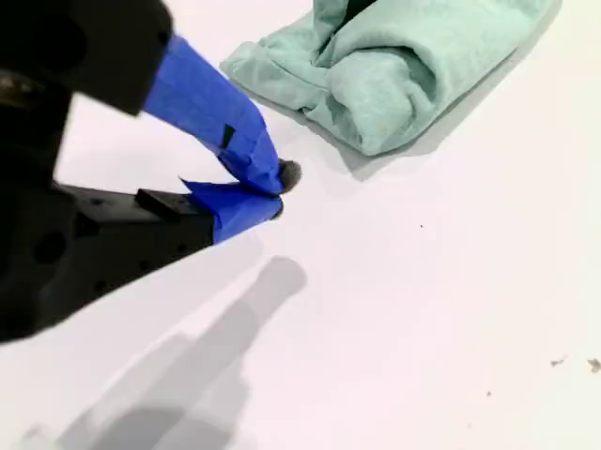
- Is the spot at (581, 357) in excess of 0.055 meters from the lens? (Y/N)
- Y
